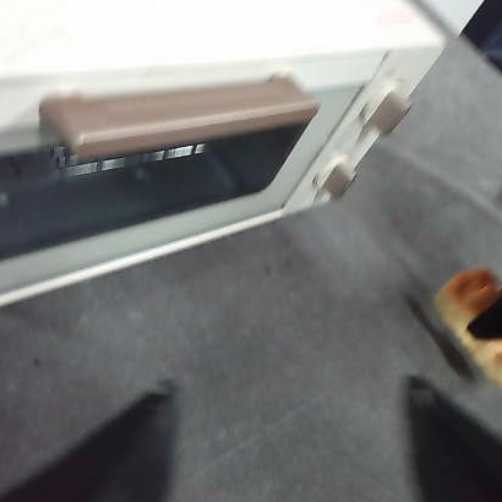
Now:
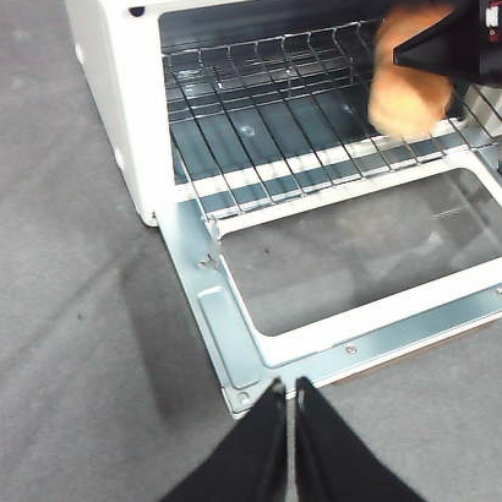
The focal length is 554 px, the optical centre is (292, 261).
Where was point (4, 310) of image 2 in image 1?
out of view
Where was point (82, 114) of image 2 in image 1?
out of view
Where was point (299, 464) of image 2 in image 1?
on the gripper
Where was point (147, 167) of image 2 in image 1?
out of view
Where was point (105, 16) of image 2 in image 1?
out of view
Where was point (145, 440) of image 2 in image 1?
out of view
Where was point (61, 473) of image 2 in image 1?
out of view
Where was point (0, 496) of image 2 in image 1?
out of view
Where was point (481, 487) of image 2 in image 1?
out of view
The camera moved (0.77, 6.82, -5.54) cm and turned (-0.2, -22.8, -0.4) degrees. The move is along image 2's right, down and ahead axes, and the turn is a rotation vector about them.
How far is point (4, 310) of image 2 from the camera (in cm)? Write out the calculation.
Same point in image 1: out of view, so can't triangulate
Depth ~ 38.0 cm
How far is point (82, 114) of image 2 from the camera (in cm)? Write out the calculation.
Same point in image 1: out of view, so can't triangulate
Depth ~ 48.6 cm
